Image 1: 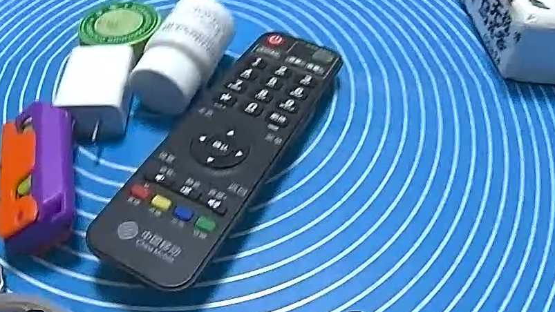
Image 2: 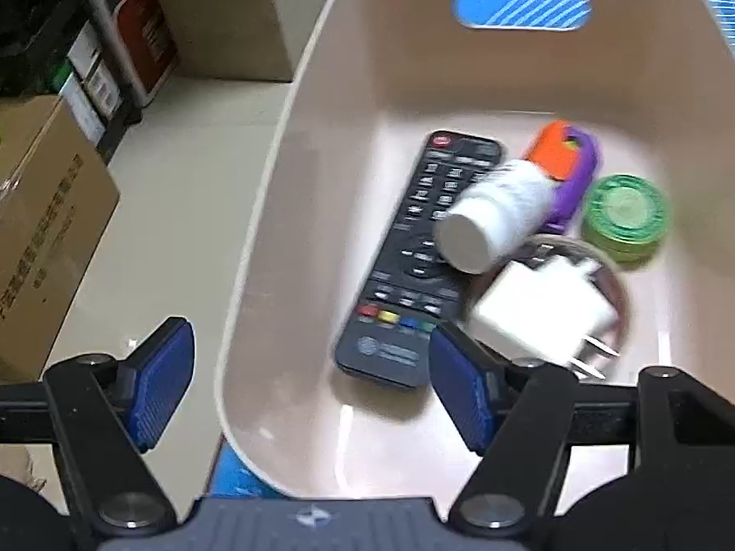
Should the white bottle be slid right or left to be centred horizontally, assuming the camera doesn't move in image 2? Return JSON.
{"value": "left"}
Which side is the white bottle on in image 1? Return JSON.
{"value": "left"}
